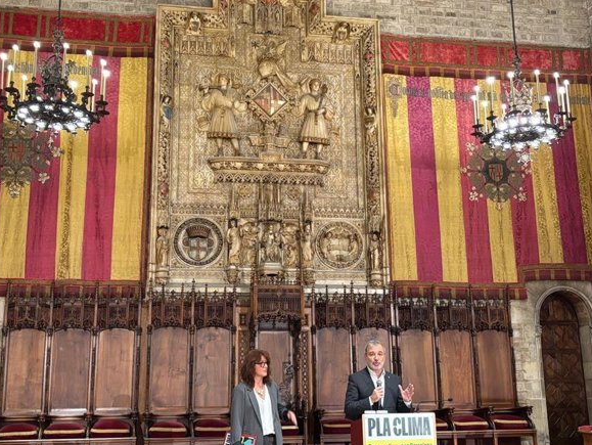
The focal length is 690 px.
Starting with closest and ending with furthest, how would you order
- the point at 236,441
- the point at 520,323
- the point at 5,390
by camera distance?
the point at 236,441 < the point at 5,390 < the point at 520,323

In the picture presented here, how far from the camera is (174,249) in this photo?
12.1 metres

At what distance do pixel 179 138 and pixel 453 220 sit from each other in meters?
5.32

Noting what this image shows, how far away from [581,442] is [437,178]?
17.8 ft

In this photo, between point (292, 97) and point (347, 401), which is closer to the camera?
point (347, 401)

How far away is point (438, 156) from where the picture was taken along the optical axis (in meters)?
13.2

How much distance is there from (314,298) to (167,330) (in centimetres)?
252

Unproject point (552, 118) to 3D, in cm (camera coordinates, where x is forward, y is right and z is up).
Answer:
(1334, 493, 201)

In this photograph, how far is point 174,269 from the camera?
12.0 meters

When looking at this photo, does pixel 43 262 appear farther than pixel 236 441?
Yes

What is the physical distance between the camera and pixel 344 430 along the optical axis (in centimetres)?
1055

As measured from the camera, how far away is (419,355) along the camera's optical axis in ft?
39.2

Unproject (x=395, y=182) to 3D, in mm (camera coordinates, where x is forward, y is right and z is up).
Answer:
(12911, 1854, 747)

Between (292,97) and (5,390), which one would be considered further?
(292,97)

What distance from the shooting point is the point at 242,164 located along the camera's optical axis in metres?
12.5

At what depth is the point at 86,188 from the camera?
11.9 meters

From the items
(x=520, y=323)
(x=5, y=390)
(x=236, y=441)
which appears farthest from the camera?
(x=520, y=323)

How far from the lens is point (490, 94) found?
13558 millimetres

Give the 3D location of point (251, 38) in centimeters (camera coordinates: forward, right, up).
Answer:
(1316, -87, 354)

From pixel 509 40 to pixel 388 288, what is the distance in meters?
5.82

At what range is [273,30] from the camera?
13.1 meters

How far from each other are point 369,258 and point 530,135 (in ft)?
11.9

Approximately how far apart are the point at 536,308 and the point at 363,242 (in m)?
3.39
